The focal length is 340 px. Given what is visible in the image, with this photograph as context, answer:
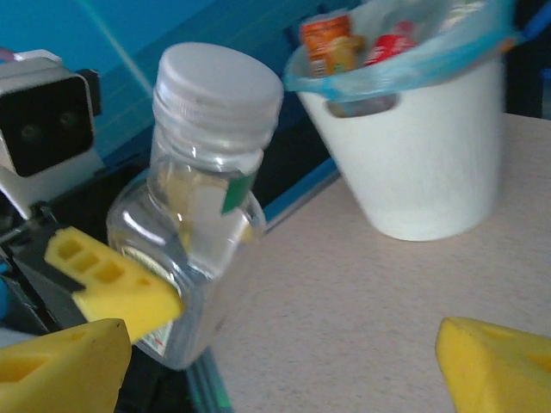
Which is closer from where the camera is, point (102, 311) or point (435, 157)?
point (102, 311)

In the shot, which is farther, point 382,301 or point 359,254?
point 359,254

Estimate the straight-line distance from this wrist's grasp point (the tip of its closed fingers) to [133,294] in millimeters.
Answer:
69

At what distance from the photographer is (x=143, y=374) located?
16.98 inches

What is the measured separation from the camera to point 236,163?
114mm

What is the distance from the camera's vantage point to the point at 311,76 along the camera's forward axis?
18.87 inches

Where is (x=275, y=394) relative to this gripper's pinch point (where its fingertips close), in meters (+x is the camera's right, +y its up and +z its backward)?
(-0.004, -0.217, -0.363)

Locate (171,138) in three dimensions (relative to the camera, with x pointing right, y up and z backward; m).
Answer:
(-0.034, 0.023, -0.108)

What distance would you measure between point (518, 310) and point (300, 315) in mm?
288

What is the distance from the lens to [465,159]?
0.417 metres

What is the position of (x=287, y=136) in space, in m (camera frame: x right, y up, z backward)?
(0.025, 0.167, -0.764)

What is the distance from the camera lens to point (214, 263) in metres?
0.139

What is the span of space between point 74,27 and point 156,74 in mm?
135

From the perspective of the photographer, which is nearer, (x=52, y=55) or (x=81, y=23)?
(x=52, y=55)

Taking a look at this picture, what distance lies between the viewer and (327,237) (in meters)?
0.626

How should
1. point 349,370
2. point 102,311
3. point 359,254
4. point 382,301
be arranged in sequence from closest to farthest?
point 102,311, point 349,370, point 382,301, point 359,254

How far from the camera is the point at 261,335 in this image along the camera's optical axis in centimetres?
53.7

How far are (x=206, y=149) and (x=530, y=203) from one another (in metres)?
0.542

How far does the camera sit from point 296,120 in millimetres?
757

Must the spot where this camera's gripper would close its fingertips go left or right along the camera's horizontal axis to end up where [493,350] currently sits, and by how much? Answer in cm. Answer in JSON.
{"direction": "right", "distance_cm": 4.5}

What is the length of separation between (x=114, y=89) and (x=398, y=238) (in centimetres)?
54.6

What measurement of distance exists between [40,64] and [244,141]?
113 mm

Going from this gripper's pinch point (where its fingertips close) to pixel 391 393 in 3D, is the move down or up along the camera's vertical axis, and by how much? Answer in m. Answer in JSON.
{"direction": "down", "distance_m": 0.181}

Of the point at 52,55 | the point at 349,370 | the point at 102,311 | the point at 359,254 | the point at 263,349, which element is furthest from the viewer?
the point at 359,254

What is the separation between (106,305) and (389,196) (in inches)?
16.40

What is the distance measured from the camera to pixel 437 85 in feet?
1.123

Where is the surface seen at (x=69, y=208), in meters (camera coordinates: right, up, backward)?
(-0.107, 0.001, -0.172)
